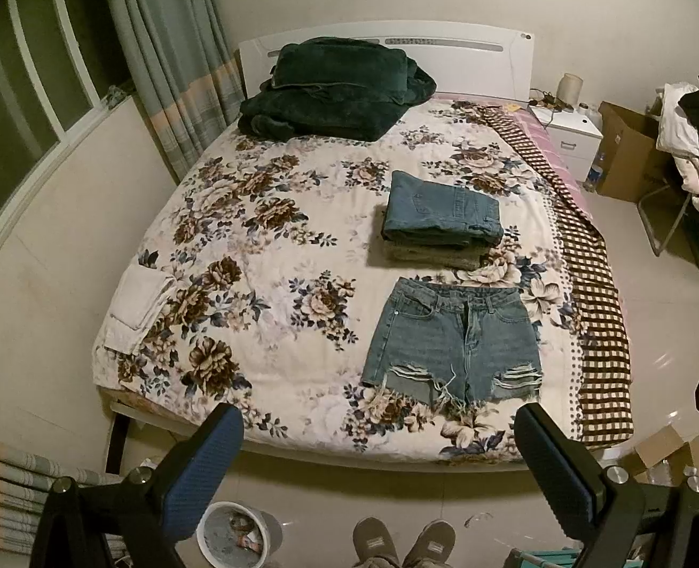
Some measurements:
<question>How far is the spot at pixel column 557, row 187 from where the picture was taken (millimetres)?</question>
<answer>It's roughly 1151 millimetres from the lens.</answer>
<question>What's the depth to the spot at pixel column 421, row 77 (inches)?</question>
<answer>That's 67 inches.</answer>
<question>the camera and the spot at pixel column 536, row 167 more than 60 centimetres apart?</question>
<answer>Yes</answer>
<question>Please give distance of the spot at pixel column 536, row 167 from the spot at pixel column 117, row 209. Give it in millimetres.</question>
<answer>Best guess: 2024 millimetres.</answer>
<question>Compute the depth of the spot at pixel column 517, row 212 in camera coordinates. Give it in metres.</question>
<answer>I'd estimate 1.08 metres.</answer>
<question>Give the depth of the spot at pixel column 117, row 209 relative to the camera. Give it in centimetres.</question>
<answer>Roughly 133 centimetres.</answer>
